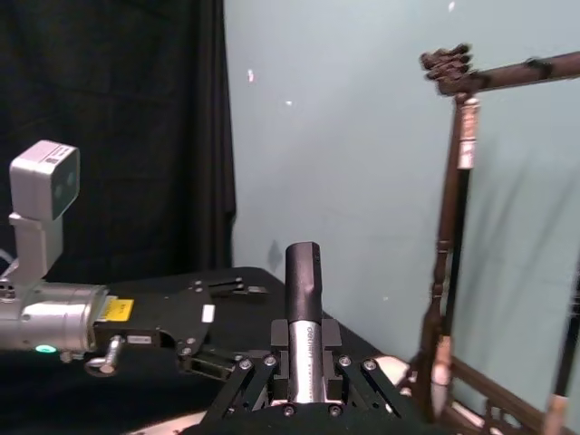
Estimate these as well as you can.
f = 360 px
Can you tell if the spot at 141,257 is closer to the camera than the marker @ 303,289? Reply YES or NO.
NO.

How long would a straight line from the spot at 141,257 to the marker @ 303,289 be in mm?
838

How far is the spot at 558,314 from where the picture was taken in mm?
317

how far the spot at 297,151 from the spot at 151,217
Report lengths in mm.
445

